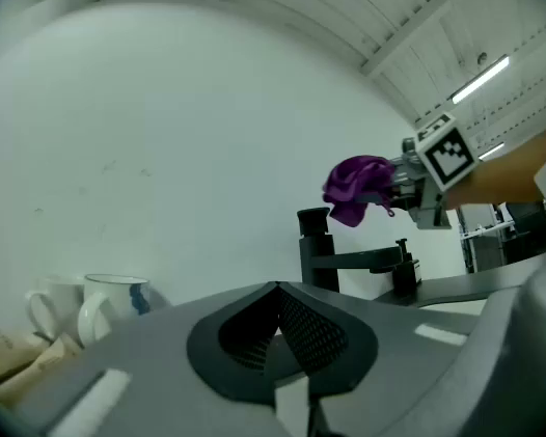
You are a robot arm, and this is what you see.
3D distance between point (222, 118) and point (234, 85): 6.0 in.
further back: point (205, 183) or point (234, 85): Point (234, 85).
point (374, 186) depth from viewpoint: 8.1 in.
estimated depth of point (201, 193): 9.6 in.
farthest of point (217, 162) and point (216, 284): Point (217, 162).
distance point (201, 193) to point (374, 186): 10.7 in.
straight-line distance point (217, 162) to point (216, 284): 8.2 in.
